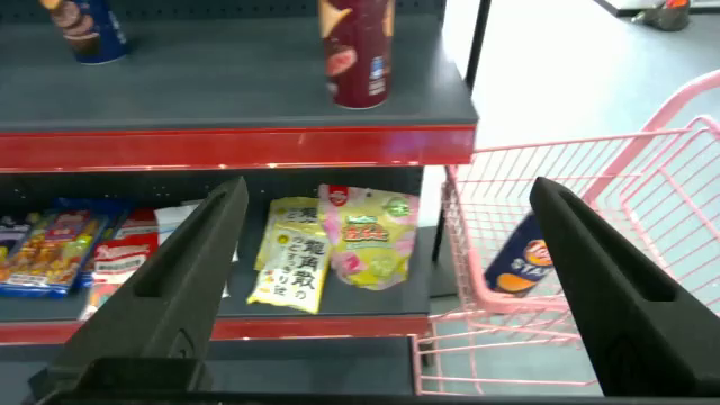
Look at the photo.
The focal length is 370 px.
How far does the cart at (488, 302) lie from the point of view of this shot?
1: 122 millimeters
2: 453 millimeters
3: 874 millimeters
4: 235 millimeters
2
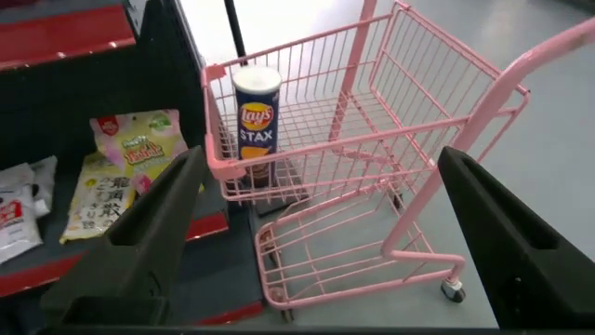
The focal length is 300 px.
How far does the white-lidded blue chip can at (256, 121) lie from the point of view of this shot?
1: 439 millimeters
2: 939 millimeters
1
